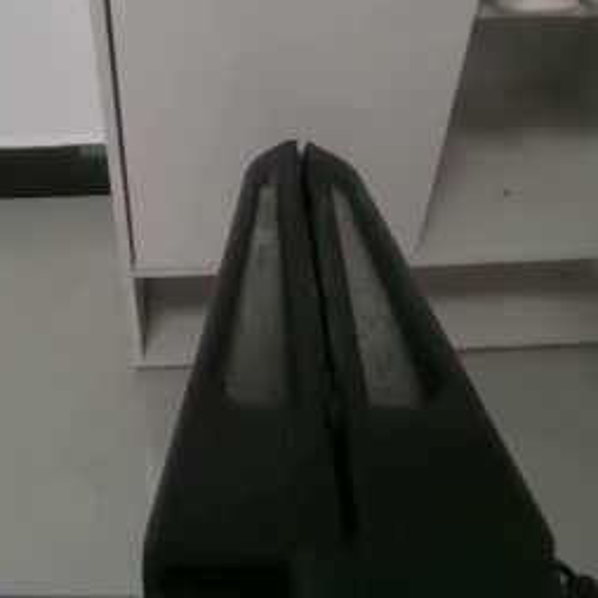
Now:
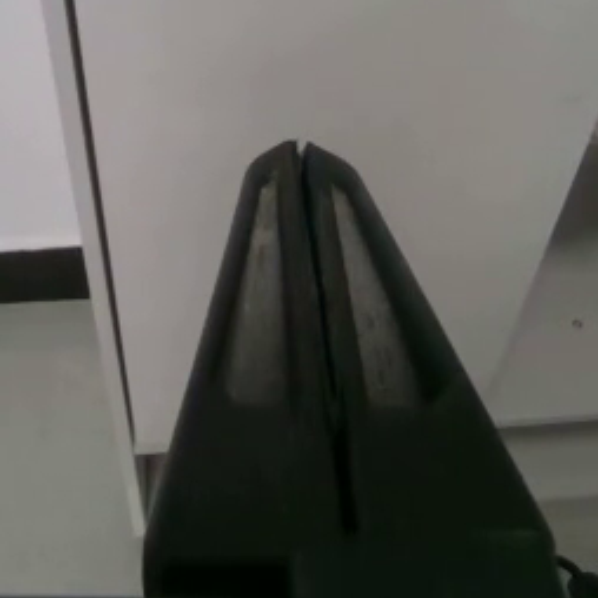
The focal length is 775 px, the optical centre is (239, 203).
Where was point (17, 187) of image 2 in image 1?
[40, 86]
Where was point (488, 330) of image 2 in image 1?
[419, 157]
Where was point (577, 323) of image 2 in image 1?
[506, 190]
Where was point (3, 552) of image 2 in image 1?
[29, 378]
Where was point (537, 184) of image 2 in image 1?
[447, 23]
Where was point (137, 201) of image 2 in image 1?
[151, 21]
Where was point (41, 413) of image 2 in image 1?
[59, 277]
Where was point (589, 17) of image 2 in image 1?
out of view
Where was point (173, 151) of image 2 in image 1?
out of view
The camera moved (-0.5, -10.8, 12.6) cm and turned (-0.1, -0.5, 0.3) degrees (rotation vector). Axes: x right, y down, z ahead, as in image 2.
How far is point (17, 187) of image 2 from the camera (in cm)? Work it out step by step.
Match in image 1: (40, 86)
Lens distortion: small
With the camera's turn undone = (40, 86) rotated by (0.1, 0.5, -0.3) degrees = (47, 86)
Shift in y = 86 − 187 = -101 px
Pixels from centre = 86 − 203 = -117 px
Depth = (focal length × move down − pixels from centre × move ahead) ÷ shift = (775 × (-10.8) − (-117) × 12.6) ÷ (-101) = (-8370 − (-1474.2)) ÷ (-101) = -6895.8 ÷ (-101) = 68.3 cm
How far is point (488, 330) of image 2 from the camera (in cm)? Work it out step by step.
Match in image 1: (419, 157)
Lens distortion: small
With the camera's turn undone = (419, 157) rotated by (0.1, 0.5, -0.3) degrees = (426, 155)
Shift in y = 155 − 330 = -175 px
Pixels from centre = 155 − 203 = -48 px
Depth = (focal length × move down − pixels from centre × move ahead) ÷ shift = (775 × (-10.8) − (-48) × 12.6) ÷ (-175) = (-8370 − (-604.8)) ÷ (-175) = -7765.2 ÷ (-175) = 44.4 cm
